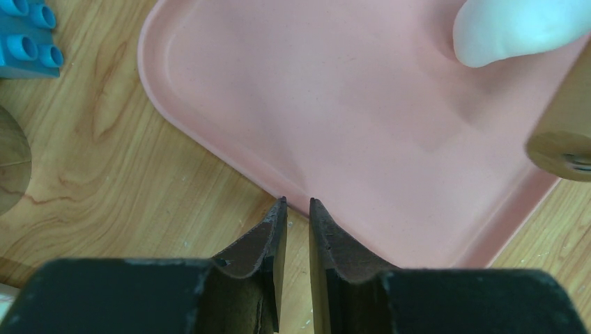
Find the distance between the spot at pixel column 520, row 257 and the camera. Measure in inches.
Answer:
7.7 in
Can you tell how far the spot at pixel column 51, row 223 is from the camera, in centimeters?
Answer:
14.7 cm
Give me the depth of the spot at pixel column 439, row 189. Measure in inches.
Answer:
6.9 in
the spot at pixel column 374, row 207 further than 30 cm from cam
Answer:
no
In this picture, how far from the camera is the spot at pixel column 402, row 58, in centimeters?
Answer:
16.0 cm
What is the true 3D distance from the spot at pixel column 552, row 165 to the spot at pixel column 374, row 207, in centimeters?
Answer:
8.2 cm
